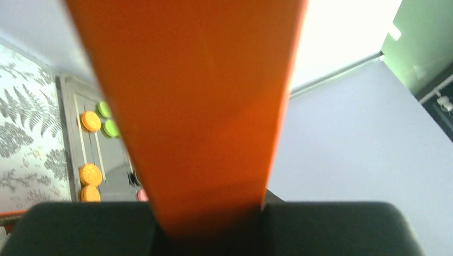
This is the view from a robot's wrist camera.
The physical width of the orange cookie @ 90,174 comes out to 1.6 inches.
